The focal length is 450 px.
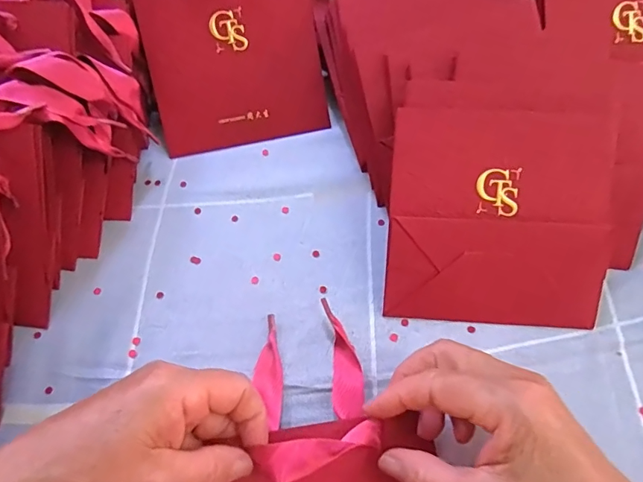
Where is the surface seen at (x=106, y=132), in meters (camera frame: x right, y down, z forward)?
(-0.162, -0.080, 0.339)

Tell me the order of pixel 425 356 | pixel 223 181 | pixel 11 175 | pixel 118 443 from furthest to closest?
pixel 223 181 > pixel 11 175 > pixel 425 356 > pixel 118 443

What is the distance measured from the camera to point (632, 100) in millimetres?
320

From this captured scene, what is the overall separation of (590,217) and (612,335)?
0.267 ft

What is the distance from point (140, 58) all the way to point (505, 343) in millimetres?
357

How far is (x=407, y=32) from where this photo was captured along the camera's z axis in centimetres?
35.6

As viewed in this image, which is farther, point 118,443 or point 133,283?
point 133,283

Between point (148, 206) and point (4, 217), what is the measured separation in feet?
0.328

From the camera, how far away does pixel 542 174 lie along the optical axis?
305mm

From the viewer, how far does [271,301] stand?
1.048 feet

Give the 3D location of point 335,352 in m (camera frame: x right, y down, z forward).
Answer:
(0.009, 0.075, 0.301)

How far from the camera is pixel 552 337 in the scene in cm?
30.6

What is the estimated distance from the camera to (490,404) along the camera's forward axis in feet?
0.664

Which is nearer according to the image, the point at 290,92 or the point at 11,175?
the point at 11,175

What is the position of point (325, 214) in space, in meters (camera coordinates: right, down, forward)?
(0.002, -0.020, 0.358)

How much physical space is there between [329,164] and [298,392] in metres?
0.189

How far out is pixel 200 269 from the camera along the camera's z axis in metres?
0.334

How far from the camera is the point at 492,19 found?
0.363m

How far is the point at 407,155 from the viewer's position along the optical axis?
30.1 cm

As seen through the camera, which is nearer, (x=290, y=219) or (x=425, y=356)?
(x=425, y=356)

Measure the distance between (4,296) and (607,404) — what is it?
39.9 cm

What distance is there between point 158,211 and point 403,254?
19.5cm

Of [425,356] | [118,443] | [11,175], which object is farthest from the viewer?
[11,175]
